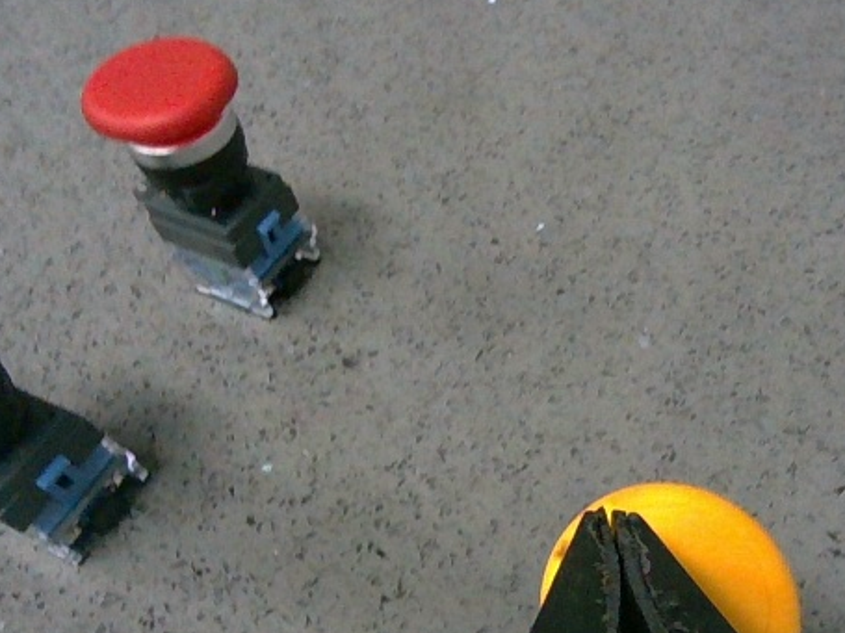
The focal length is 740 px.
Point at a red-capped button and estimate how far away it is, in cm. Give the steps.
Pixel: (162, 91)
Edge pixels: (84, 91), (234, 91)
Size in pixels = 234 − 84 = 150 px
Physical size ≈ 3.7 cm
Depth = focal length × physical size / size in pixels = 740 × 3.7 / 150 = 18.3 cm
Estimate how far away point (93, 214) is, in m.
0.276
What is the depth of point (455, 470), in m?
0.212
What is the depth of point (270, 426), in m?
0.222
